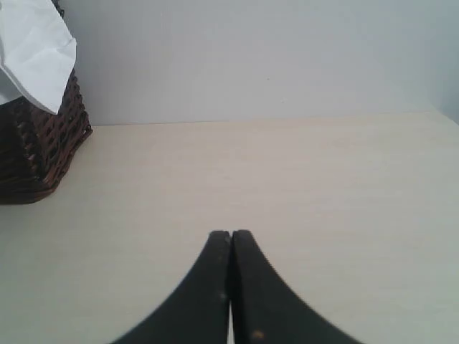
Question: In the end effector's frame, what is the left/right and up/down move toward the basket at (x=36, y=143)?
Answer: left by 0.237 meters, then down by 0.065 meters

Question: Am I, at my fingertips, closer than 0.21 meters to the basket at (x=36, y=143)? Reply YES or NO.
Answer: NO

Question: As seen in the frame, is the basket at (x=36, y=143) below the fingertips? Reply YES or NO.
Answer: NO

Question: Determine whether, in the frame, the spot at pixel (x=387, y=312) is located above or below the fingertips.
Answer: below

